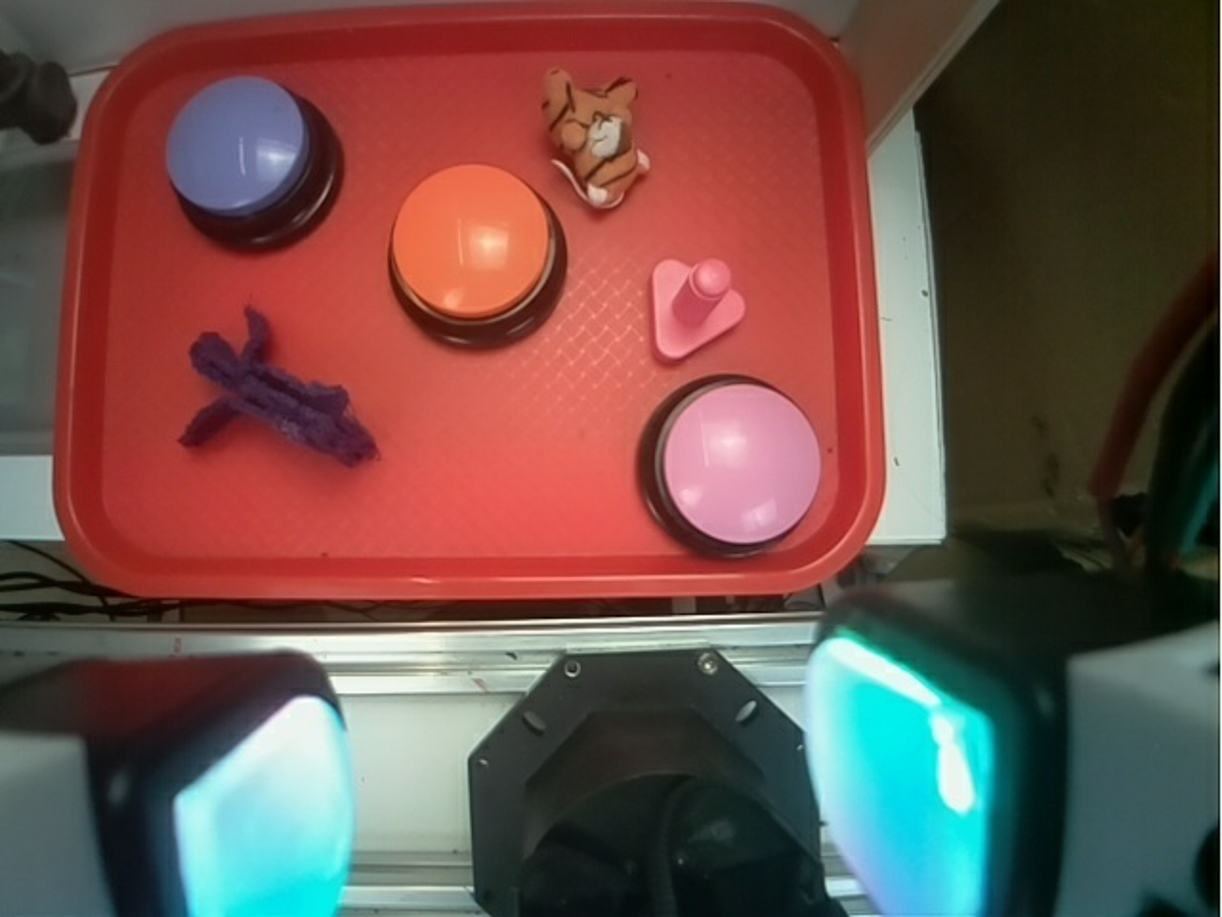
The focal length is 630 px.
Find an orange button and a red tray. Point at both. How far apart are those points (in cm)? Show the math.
Orange button: at (472, 247), depth ≈ 27.8 cm
Red tray: at (476, 524), depth ≈ 30.3 cm
Offset in the image plane ≈ 12.5 cm
Depth offset = 30.3 - 27.8 = 2.5 cm
Straight-line distance = √(offset in the image plane² + depth offset²) = √(12.5² + 2.5²) = 12.7 cm
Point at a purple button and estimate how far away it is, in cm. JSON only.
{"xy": [239, 149], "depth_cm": 28.0}
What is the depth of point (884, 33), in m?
0.28
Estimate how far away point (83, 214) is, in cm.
29.3
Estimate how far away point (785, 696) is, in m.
0.29
